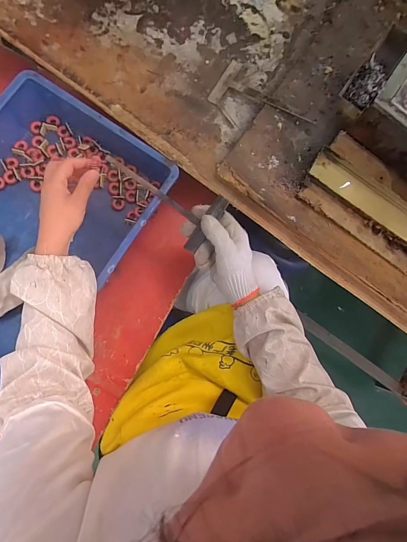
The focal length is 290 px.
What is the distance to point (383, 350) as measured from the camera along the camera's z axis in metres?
1.230

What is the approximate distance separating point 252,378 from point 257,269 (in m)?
0.171

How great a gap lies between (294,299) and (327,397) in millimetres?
1087

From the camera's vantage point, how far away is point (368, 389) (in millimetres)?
1301

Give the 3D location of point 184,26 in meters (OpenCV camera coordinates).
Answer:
(-0.032, -0.423, 0.504)

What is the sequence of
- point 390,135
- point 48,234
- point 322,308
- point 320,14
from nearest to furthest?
point 48,234
point 390,135
point 320,14
point 322,308

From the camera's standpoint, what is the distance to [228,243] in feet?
1.307

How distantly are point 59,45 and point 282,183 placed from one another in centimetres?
41.9

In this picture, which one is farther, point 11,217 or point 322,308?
point 322,308

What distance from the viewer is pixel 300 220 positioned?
471 millimetres

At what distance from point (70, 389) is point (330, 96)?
1.976ft

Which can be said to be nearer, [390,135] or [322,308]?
[390,135]

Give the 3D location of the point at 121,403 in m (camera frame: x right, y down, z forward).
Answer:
(-0.136, 0.218, 0.479)

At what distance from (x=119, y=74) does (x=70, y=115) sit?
0.118m

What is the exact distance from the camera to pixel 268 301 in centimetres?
40.8

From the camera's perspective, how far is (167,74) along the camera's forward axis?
0.487 meters

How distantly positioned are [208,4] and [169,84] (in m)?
0.176

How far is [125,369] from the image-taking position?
1.631ft

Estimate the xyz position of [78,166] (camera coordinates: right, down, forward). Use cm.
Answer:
(-17.9, -15.0, 41.6)

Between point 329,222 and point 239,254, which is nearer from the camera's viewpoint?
point 239,254

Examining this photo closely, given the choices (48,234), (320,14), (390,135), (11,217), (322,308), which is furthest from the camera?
(322,308)

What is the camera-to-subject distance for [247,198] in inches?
18.40

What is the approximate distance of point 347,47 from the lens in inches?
20.63
